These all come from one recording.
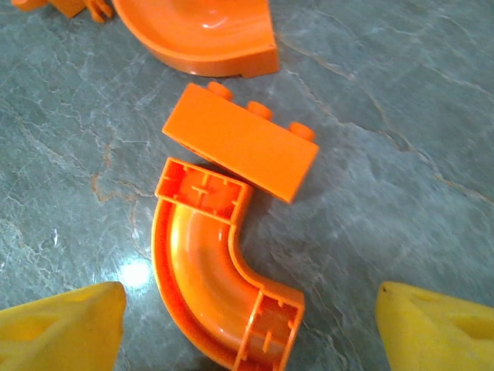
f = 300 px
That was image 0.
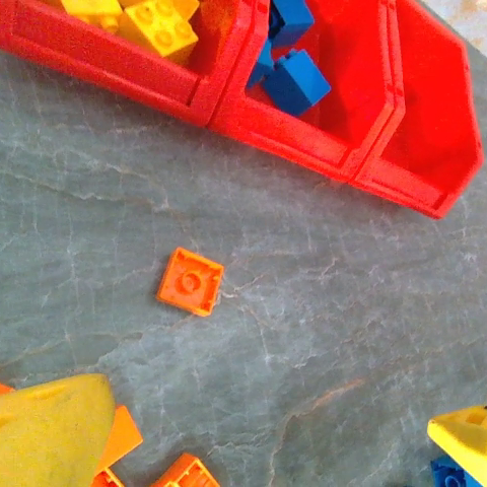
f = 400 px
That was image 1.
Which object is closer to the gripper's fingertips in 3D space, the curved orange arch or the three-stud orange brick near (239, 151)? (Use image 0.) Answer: The curved orange arch.
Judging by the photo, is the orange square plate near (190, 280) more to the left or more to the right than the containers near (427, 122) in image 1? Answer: Left.
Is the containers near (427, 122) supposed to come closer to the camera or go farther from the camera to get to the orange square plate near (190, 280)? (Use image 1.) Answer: Closer.
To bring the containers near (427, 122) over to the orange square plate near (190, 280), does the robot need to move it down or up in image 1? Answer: Down.
